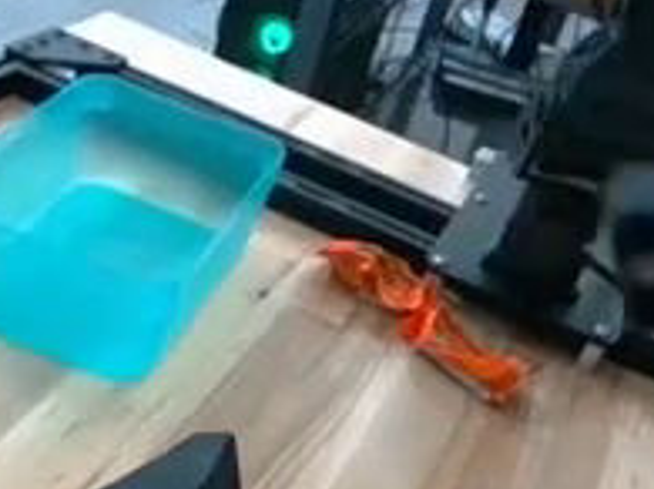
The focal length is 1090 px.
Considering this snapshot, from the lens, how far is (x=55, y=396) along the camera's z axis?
0.514m

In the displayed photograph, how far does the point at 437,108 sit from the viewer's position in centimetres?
282.8

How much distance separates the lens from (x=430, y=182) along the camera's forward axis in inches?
31.45

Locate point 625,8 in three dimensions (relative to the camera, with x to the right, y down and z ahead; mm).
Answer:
(168, -132, 606)

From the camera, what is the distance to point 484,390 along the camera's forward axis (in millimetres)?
600

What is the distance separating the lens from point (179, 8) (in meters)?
3.535

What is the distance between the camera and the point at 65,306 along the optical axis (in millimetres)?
518

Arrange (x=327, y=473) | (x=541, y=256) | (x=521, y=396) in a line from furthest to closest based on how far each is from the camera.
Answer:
(x=541, y=256), (x=521, y=396), (x=327, y=473)

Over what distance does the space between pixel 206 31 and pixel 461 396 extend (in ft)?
9.696

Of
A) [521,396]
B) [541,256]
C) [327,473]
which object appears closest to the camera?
[327,473]

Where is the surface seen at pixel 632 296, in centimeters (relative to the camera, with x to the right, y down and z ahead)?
(8.9, 1.5, 31.0)

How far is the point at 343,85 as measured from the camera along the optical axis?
2.293m

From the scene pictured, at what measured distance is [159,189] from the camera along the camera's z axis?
0.676m

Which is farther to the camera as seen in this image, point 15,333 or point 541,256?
point 541,256

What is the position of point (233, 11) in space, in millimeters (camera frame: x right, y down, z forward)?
(-190, -482, 2314)

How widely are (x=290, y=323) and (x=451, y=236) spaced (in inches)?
5.69

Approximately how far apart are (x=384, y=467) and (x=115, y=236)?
217mm

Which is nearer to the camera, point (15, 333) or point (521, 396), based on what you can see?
point (15, 333)

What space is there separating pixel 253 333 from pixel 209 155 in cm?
12.6

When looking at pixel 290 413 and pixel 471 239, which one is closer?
pixel 290 413

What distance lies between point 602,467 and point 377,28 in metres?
2.055

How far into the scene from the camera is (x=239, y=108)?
31.98 inches

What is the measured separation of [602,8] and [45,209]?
48.54 inches
